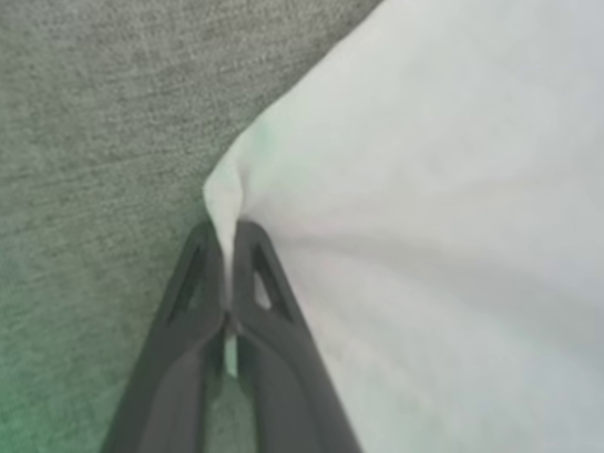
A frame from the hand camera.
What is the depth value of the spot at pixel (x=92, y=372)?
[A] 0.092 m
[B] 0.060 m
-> A
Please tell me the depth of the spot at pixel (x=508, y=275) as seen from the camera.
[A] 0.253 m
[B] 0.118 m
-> B
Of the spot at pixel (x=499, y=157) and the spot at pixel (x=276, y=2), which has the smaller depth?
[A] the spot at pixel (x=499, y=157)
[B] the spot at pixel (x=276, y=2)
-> B
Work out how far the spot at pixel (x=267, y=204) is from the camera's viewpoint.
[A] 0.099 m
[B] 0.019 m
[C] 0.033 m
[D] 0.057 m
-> A
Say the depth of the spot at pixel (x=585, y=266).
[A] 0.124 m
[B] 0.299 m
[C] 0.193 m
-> A
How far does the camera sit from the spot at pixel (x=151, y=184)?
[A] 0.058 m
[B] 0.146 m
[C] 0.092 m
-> C
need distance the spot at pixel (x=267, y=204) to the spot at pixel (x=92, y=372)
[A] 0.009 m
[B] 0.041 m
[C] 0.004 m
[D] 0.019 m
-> B
